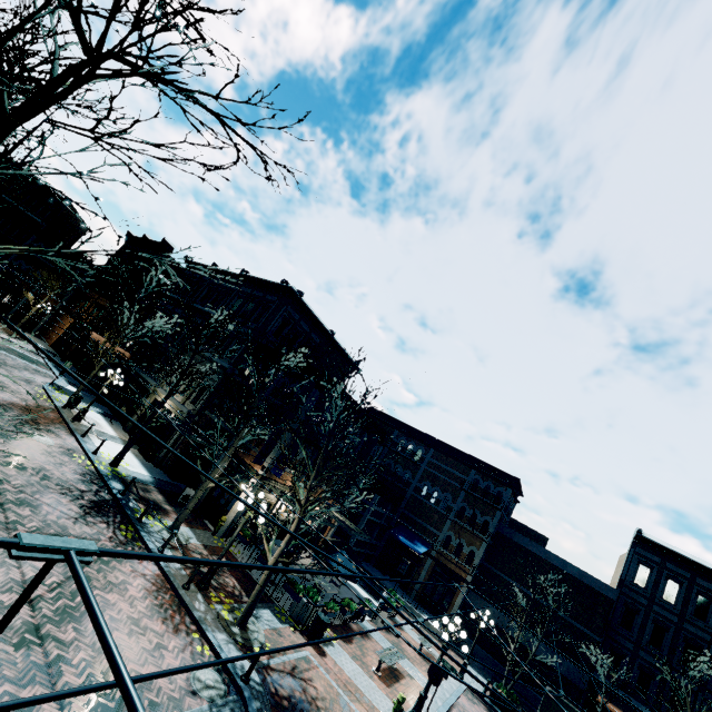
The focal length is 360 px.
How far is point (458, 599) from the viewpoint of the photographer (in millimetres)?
25953

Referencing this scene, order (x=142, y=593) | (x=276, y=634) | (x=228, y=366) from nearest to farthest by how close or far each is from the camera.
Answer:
(x=142, y=593)
(x=276, y=634)
(x=228, y=366)

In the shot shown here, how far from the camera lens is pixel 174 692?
826cm

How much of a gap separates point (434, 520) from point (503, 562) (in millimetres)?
5986

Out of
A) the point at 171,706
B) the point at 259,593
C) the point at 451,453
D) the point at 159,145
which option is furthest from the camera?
the point at 451,453

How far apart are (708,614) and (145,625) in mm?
33024

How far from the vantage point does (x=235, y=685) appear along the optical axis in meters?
9.49

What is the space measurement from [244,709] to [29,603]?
18.8 ft

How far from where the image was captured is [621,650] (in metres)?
23.8

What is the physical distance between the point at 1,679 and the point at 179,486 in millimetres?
15292

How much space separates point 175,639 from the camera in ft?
32.2

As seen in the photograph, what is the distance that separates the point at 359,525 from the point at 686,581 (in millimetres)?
22580

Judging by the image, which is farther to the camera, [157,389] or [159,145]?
[157,389]

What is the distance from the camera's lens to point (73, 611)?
28.5 ft

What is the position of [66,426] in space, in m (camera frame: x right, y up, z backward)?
(-15.87, -3.87, -19.50)

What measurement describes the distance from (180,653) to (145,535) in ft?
17.8

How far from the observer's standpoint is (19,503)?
11188 millimetres

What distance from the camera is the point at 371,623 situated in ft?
63.1

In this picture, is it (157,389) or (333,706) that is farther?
(157,389)

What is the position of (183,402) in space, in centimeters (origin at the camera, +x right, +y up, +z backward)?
(-1147, -306, -2361)

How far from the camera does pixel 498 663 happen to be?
987 inches

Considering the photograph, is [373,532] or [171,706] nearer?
[171,706]

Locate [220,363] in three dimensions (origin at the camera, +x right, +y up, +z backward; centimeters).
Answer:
(-901, -48, -2373)
